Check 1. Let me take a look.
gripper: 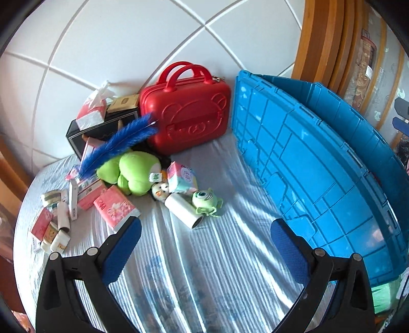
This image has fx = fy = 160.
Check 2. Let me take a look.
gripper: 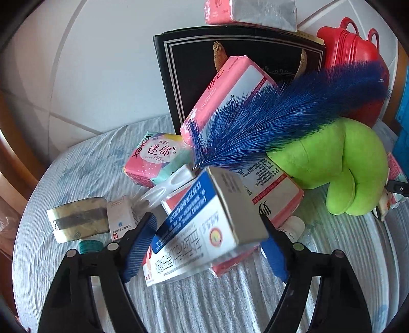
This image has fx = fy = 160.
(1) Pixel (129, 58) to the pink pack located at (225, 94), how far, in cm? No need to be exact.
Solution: ~25 cm
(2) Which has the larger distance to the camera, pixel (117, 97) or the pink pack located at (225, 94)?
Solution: pixel (117, 97)
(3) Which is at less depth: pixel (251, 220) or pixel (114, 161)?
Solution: pixel (251, 220)
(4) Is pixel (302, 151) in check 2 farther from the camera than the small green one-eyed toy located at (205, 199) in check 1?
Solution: nope
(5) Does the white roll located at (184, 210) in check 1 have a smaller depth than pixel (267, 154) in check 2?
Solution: nope
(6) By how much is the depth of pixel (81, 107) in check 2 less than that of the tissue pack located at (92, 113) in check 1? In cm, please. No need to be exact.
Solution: 6 cm
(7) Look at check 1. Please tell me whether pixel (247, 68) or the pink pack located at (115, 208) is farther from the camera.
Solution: pixel (247, 68)
